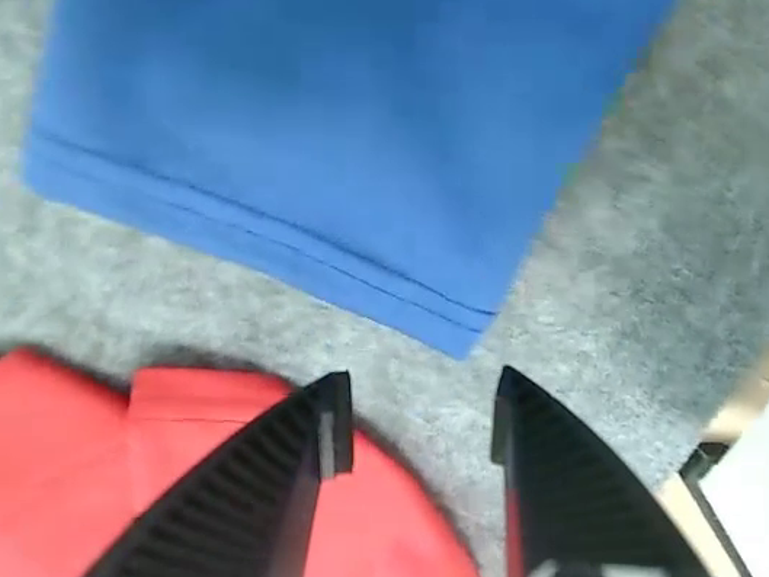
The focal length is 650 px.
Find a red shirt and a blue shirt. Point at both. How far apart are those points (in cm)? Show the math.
Red shirt: pixel (60, 470), depth ~ 22.2 cm
Blue shirt: pixel (351, 105), depth ~ 18.9 cm
Difference across the image ~ 15.2 cm
Depth difference = 22.2 - 18.9 = 3.3 cm
Distance = sqrt(difference across the image**2 + depth difference**2) = sqrt(15.2**2 + 3.3**2) = 15.6 cm
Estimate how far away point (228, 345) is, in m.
0.23
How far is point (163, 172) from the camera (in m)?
0.20
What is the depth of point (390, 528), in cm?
22.9
